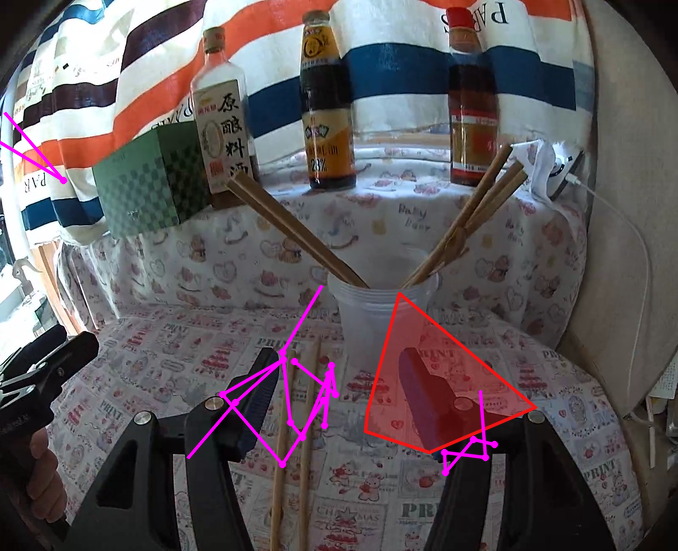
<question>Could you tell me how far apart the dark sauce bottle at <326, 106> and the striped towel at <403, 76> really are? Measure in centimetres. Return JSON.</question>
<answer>{"answer_cm": 9.3}</answer>
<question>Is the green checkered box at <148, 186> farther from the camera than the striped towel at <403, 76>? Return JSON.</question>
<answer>{"answer": true}</answer>
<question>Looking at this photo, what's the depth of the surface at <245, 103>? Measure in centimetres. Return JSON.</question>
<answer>{"answer_cm": 24.6}</answer>
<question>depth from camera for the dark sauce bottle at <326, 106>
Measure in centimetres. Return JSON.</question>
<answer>{"answer_cm": 24.3}</answer>
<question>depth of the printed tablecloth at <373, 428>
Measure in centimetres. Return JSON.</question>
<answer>{"answer_cm": 19.6}</answer>
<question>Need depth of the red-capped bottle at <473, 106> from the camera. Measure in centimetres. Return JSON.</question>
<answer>{"answer_cm": 22.2}</answer>
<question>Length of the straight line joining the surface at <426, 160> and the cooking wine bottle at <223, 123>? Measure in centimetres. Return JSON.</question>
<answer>{"answer_cm": 28.4}</answer>
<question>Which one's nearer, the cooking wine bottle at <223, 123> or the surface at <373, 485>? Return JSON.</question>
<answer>{"answer": "surface at <373, 485>"}</answer>
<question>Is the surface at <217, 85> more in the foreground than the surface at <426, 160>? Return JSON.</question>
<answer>{"answer": true}</answer>
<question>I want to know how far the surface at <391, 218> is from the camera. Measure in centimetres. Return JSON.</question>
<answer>{"answer_cm": 27.2}</answer>
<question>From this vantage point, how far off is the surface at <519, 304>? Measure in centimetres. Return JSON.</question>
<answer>{"answer_cm": 28.0}</answer>
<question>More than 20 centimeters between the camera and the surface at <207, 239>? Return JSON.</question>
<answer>{"answer": true}</answer>
